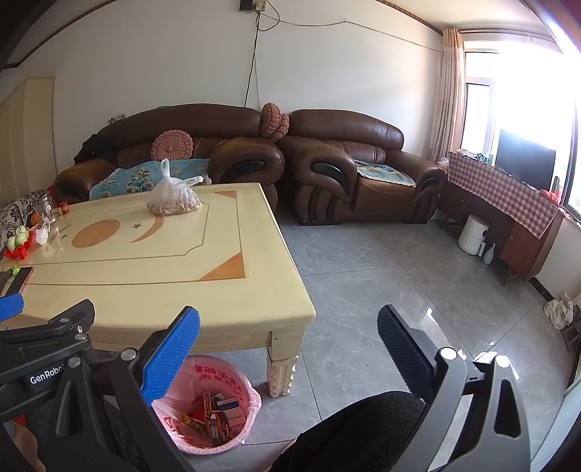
In camera coordinates, the spot at pixel (261, 191) has a depth of 91.3 cm.
The image puts the spot at pixel (193, 359) at a depth of 46.1 cm.
Seen from the camera, the spot at pixel (299, 389) lies at a depth of 65.1 cm.
The 3D distance between the spot at pixel (113, 264) and the spot at pixel (193, 359) comes to 31.1 cm.
The distance of the spot at pixel (343, 180) from the spot at pixel (261, 191) is about 82.7 cm.
The camera sees the spot at pixel (113, 264) at a depth of 43.5 cm.
The straight-line distance between the spot at pixel (360, 66) and the spot at pixel (299, 389) is 276.0 cm.
